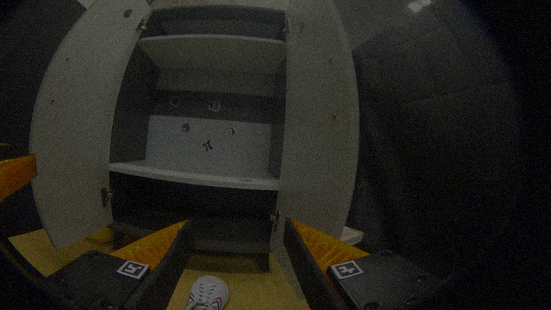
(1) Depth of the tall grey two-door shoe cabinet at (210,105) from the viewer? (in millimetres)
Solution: 650
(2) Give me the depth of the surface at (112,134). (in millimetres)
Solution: 351
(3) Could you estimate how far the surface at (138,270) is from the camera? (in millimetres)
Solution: 53
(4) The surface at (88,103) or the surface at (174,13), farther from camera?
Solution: surface at (174,13)
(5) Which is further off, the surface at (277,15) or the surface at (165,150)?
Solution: surface at (165,150)
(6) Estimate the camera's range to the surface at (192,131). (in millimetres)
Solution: 639
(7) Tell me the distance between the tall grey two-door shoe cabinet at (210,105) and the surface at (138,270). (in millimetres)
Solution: 684
